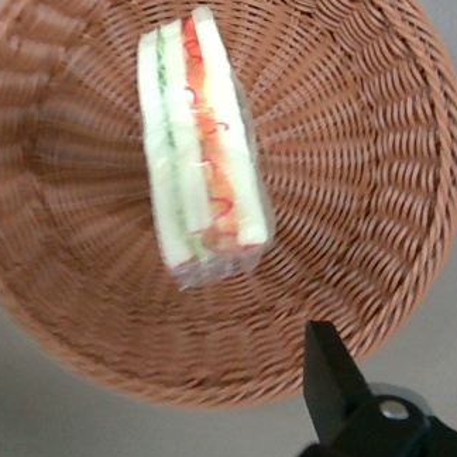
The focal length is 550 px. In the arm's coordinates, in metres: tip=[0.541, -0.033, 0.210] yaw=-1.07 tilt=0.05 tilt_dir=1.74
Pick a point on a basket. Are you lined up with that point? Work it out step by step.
Basket: at (343, 65)
Going straight down, the gripper lands at: (168, 247)
Gap right in the picture ~ 0.101 m
Gap up in the picture ~ 0.079 m
Picture right, in the arm's axes = (cos(yaw), sin(yaw)) = (cos(-1.07), sin(-1.07)) = (0.480, -0.877)
Picture up, in the arm's axes = (-sin(yaw), cos(yaw)) = (0.877, 0.480)
Move = gap right * picture right + gap up * picture up = 0.101 * (0.480, -0.877) + 0.079 * (0.877, 0.480) = (0.118, -0.051) m
Target = tip + move = (0.541, -0.033) + (0.118, -0.051) = (0.659, -0.084) m
Distance to move = sqrt(0.118**2 + (-0.051)**2) = 0.129 m
Lined up (within 0.02 m)? 0.129 >= 0.02, so no
